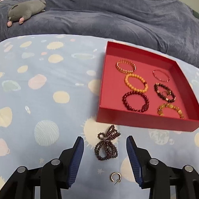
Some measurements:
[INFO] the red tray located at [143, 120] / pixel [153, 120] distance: 0.019 meters
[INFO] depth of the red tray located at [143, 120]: 0.196 meters
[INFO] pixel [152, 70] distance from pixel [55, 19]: 0.838 meters
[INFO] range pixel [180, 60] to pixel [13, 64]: 0.689 meters
